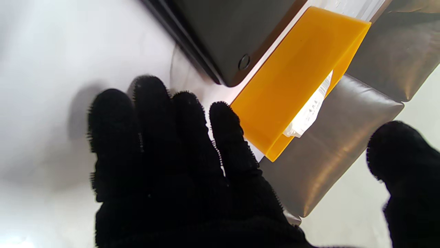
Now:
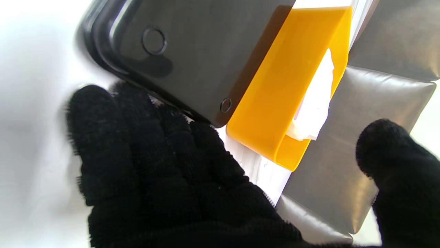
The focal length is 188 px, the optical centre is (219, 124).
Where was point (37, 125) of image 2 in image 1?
[51, 86]
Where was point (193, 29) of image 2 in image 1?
[232, 13]
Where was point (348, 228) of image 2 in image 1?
[300, 212]
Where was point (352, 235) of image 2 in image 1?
[301, 218]
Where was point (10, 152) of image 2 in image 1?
[18, 112]
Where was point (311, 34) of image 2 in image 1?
[328, 40]
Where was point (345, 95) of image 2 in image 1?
[327, 97]
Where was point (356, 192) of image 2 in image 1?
[313, 184]
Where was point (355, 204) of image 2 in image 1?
[310, 193]
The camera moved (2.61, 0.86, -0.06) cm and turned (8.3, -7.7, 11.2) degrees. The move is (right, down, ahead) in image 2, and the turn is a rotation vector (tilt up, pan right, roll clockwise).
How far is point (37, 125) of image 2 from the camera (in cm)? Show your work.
Same point in image 1: (51, 86)
Lens distortion: small
With the camera's turn undone = (51, 86) rotated by (-8.3, 7.7, -11.2) degrees = (91, 143)
Shift in x = 91 − 37 = 54 px
Pixels from centre = 91 − 219 = -128 px
Depth = (focal length × move right − pixels from centre × move ahead) / shift = (188 × 2.61 − (-128) × (-0.06)) / 54 = (490.68 − 7.68) / 54 = 483 / 54 = 8.9 cm
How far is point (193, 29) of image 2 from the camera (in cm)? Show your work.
Same point in image 1: (232, 13)
Lens distortion: small
With the camera's turn undone = (232, 13) rotated by (-8.3, 7.7, -11.2) degrees = (238, 43)
Shift in x = 238 − 193 = 45 px
Pixels from centre = 238 − 219 = 19 px
Depth = (focal length × move right − pixels from centre × move ahead) / shift = (188 × 2.61 − 19 × (-0.06)) / 45 = (490.68 − (-1.14)) / 45 = 491.82 / 45 = 10.9 cm
